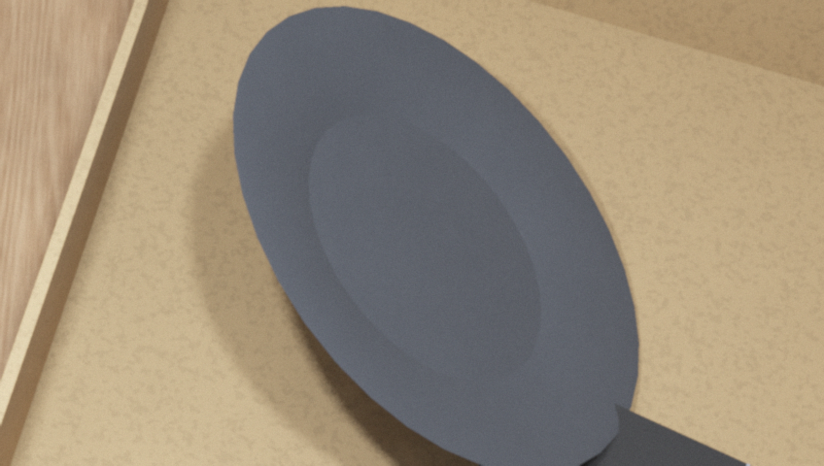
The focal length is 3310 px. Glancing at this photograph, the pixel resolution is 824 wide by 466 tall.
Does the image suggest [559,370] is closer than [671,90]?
Yes

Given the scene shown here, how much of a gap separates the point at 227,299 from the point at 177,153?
0.282 feet

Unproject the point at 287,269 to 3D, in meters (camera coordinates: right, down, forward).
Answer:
(-0.051, 0.015, 1.349)

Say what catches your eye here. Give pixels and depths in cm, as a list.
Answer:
- plate [435, 239]: 144.4 cm

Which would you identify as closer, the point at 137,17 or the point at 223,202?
the point at 137,17

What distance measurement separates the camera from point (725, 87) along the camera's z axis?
5.290 ft

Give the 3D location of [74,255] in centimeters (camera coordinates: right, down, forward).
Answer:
(-14.2, 1.0, 139.8)

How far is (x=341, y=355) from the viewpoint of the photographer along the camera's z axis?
1.343 metres

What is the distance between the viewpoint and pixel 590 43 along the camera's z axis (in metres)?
1.612

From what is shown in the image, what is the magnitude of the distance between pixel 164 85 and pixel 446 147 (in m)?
0.141

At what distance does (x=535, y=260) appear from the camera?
4.874ft

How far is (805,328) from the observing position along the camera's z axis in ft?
4.987

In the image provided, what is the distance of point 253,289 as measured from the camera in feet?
4.801

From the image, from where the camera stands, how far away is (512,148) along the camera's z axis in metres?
1.507

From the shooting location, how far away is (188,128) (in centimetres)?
151.8

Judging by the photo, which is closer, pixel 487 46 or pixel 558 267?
pixel 558 267

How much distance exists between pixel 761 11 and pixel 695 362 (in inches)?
7.95
